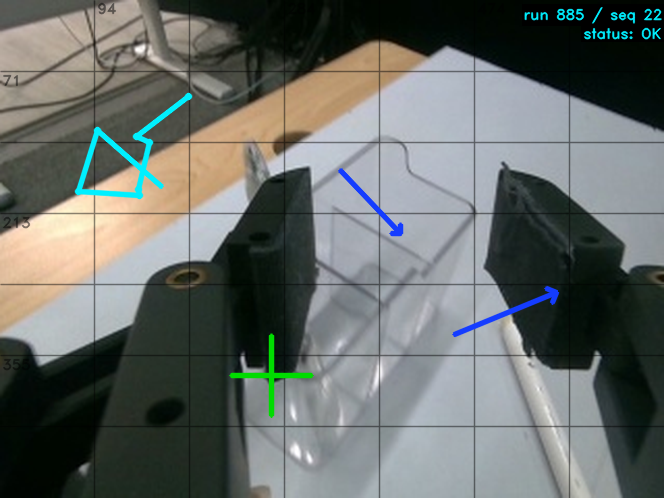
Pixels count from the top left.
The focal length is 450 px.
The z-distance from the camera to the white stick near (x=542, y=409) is 23.0 cm.
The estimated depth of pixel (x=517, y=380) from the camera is 24.6 cm.
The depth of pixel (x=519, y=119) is 43.6 cm.
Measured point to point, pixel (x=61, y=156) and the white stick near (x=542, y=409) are 142.8 cm apart.
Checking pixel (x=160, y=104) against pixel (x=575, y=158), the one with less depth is pixel (x=575, y=158).
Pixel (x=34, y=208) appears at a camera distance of 117.3 cm.
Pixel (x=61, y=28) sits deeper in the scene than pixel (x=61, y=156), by 53.3 cm.
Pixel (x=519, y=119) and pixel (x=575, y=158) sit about 7.2 cm from each other.
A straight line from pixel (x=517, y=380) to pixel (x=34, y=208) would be 126.2 cm long.
